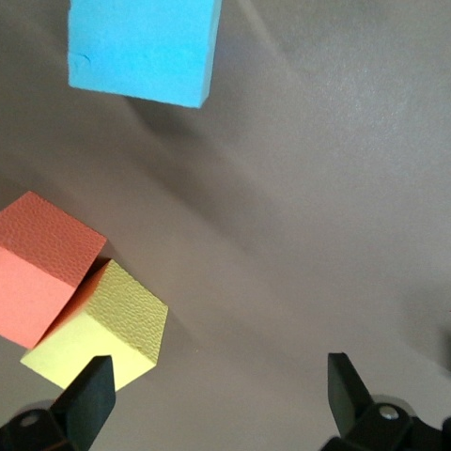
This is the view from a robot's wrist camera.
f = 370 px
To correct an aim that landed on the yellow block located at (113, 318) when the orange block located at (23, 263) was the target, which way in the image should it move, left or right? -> Left
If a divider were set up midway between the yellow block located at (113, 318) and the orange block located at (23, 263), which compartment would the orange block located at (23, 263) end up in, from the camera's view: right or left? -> Left
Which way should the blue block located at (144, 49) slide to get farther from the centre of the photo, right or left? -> Left
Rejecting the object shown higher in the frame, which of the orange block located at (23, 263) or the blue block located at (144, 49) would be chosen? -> The orange block
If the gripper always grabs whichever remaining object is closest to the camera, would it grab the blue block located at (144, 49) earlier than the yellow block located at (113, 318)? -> Yes
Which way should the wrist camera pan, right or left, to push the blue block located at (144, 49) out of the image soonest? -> Right
